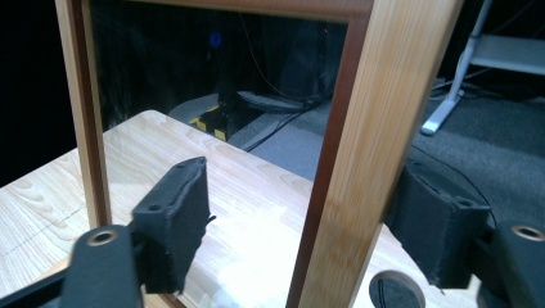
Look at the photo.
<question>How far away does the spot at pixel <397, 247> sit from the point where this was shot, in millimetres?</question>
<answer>About 303 millimetres from the camera.</answer>
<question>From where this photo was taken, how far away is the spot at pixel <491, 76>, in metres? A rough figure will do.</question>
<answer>That's 1.59 metres.</answer>
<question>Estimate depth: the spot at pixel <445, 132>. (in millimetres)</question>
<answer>I'd estimate 1416 millimetres.</answer>
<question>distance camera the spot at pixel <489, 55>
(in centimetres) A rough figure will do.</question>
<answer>Estimated at 138 centimetres.</answer>
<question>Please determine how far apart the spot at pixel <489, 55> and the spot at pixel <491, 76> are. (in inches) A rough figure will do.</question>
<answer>They're about 11 inches apart.</answer>
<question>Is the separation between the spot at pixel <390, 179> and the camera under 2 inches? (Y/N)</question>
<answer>N</answer>
